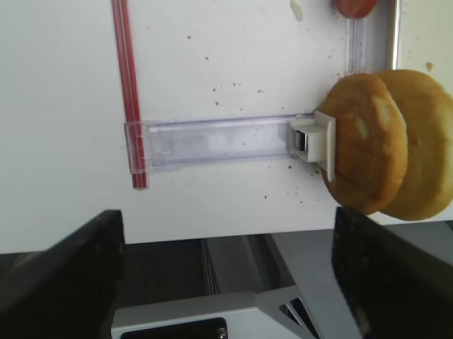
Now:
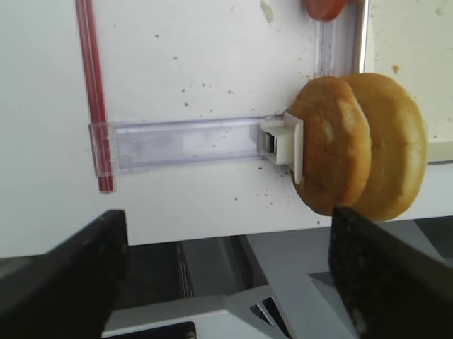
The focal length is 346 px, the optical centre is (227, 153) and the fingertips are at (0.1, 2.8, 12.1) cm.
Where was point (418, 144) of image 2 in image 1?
out of view
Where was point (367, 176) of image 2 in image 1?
[404, 173]
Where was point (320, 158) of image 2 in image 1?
[354, 156]
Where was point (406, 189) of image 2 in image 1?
[445, 187]
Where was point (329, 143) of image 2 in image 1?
[363, 140]
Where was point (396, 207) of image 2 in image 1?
[433, 205]
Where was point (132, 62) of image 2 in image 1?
[165, 62]
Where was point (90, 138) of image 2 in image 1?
[125, 136]
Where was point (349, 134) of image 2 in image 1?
[384, 131]
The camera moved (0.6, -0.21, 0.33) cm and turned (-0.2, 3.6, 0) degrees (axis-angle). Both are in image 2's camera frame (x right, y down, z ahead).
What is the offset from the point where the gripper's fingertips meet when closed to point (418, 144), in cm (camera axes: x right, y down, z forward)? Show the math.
In image 1: out of view, so can't triangulate
Depth by eye ~ 18.3 cm
Right of the camera = (x - centre x) * depth / focal length = (418 - 227) * 18.3 / 346 = 10.1 cm
Down from the camera = (y - centre y) * depth / focal length = (144 - 153) * 18.3 / 346 = -0.5 cm
From the fingertips = (right, down, depth) - fingertips = (10.1, -0.5, 18.3) - (0.1, 2.8, 12.1) = (10.0, -3.3, 6.2) cm
If I closed now, would that point be between the fingertips? no
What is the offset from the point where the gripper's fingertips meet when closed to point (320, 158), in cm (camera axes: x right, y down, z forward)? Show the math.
In image 1: (354, 156)
Lens distortion: small, but the point shifts too little to triangulate reliably
Depth by eye ~ 21.0 cm
Right of the camera = (x - centre x) * depth / focal length = (320 - 227) * 21.0 / 346 = 5.6 cm
Down from the camera = (y - centre y) * depth / focal length = (158 - 153) * 21.0 / 346 = 0.3 cm
From the fingertips = (right, down, depth) - fingertips = (5.6, 0.3, 21.0) - (0.1, 2.8, 12.1) = (5.5, -2.5, 8.9) cm
If I closed now, would that point be between the fingertips? no
